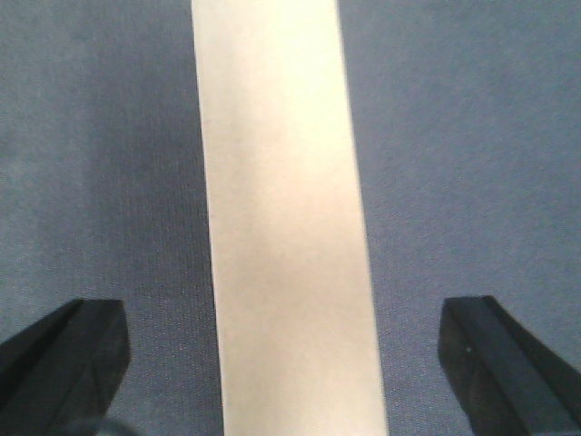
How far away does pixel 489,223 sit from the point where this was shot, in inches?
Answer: 11.9 in
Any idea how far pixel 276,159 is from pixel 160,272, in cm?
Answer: 15.7 cm
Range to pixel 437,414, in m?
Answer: 0.287 m
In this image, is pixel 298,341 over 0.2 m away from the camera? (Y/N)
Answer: N
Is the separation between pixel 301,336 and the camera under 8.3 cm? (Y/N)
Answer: N
